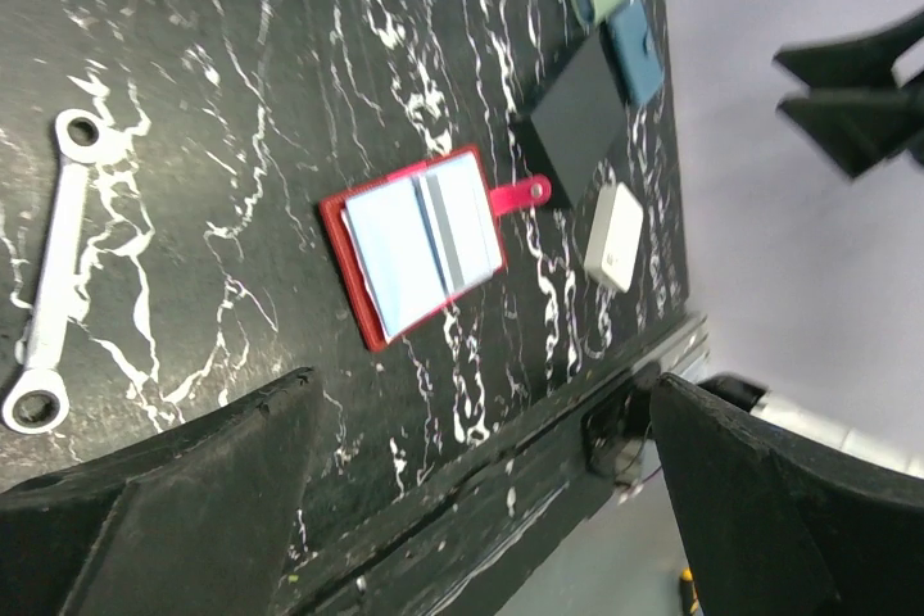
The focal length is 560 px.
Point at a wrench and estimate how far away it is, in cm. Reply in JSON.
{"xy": [89, 141], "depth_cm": 24.4}
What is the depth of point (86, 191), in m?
0.245
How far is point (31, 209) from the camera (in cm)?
23.0
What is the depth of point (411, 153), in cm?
39.7
